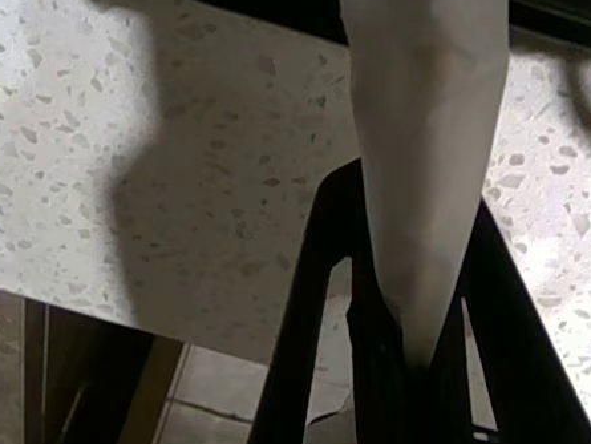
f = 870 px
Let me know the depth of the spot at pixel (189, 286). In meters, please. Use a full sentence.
Relative to the camera, the spot at pixel (189, 286) sits at a depth of 0.234 m.
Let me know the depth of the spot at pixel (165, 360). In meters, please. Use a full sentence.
Relative to the camera, the spot at pixel (165, 360) sits at a depth of 1.135 m.
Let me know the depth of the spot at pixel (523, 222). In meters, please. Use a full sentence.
Relative to the camera, the spot at pixel (523, 222) sits at a depth of 0.194 m.
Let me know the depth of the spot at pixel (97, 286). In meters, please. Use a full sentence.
Relative to the camera, the spot at pixel (97, 286) sits at a depth of 0.242 m.
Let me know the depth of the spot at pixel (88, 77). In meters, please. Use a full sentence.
Relative to the camera, the spot at pixel (88, 77) sits at a depth of 0.188 m.
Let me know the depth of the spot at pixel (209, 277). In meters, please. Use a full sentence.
Relative to the camera, the spot at pixel (209, 277) sits at a depth of 0.229 m.
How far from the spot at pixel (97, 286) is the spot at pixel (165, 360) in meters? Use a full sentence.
Taking depth into account, the spot at pixel (165, 360) and the spot at pixel (97, 286) are 0.915 m apart.
